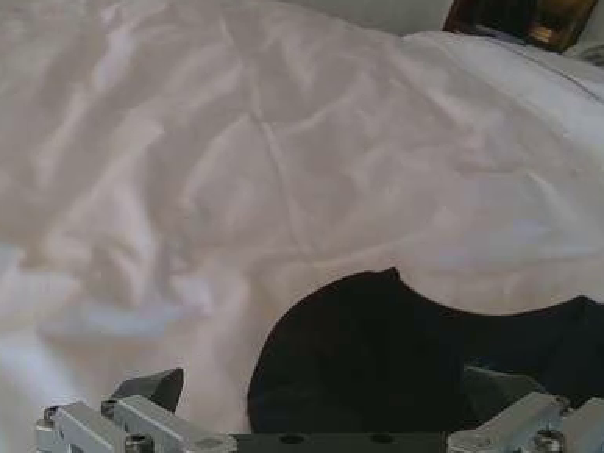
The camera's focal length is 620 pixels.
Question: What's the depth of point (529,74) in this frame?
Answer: 131.0 cm.

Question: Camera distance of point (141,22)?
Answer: 92.4 cm.

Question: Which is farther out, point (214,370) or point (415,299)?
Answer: Point (415,299).

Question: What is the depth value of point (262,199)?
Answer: 53.8 cm.

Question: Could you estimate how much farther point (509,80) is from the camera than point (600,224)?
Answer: 57.9 cm.

